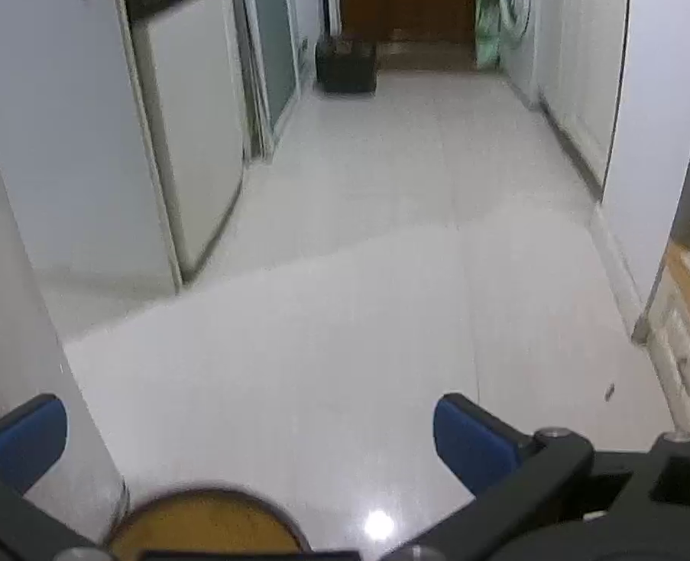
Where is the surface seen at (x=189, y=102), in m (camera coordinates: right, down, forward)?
(-0.353, -0.414, 1.242)

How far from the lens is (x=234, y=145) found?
5.295 ft

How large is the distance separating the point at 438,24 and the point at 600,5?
5.180 ft

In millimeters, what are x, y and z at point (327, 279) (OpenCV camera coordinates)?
(-42, -3, 1363)

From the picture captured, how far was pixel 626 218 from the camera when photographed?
124.2 cm

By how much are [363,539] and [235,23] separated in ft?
4.57

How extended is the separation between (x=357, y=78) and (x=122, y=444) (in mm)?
1854

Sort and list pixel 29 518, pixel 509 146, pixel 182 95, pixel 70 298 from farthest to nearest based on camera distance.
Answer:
pixel 509 146, pixel 70 298, pixel 182 95, pixel 29 518

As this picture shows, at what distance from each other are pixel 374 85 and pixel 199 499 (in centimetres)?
209.2

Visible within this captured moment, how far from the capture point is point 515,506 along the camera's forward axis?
0.07 metres

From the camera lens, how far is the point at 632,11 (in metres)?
1.09

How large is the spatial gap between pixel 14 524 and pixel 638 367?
1.24m

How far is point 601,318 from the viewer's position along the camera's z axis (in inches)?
47.88

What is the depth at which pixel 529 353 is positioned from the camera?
114.1 cm

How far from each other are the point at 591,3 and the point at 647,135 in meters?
0.57

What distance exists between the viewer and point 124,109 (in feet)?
3.39

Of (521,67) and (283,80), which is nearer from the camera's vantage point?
(283,80)

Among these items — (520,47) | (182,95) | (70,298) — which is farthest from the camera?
(520,47)

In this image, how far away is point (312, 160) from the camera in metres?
1.89

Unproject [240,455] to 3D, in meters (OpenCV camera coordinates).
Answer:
(-0.178, 0.310, 0.961)

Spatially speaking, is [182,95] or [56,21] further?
[182,95]

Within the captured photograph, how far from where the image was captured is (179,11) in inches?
43.86

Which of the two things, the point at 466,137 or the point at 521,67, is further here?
the point at 521,67
